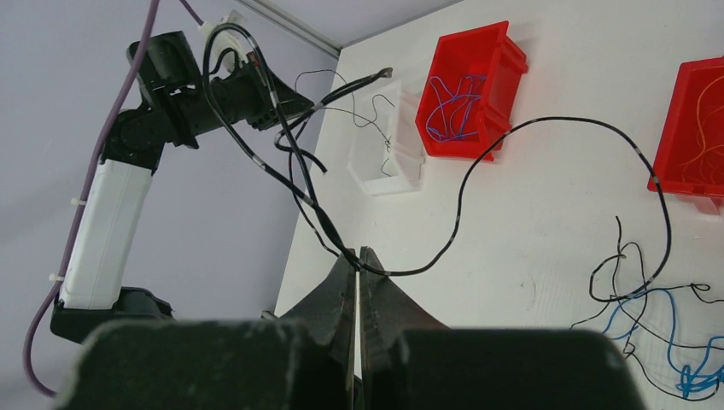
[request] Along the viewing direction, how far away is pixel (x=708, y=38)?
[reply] The camera is separated from pixel (x=708, y=38) by 379 mm.
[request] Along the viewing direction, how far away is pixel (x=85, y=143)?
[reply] The camera is separated from pixel (x=85, y=143) by 713 mm.
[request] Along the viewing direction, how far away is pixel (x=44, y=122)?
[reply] The camera is separated from pixel (x=44, y=122) by 676 mm.
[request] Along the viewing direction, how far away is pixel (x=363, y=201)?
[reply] The camera is separated from pixel (x=363, y=201) by 750 mm.
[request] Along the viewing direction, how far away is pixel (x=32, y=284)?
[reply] The camera is separated from pixel (x=32, y=284) by 694 mm.
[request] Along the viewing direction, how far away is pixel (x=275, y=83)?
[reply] The camera is separated from pixel (x=275, y=83) by 531 mm.
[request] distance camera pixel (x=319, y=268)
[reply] As far as I can tell, pixel (x=319, y=268) is 821 mm from the camera.
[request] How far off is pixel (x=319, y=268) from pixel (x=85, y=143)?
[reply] In the real scene, pixel (x=85, y=143) and pixel (x=319, y=268) are separated by 524 mm, point to point.
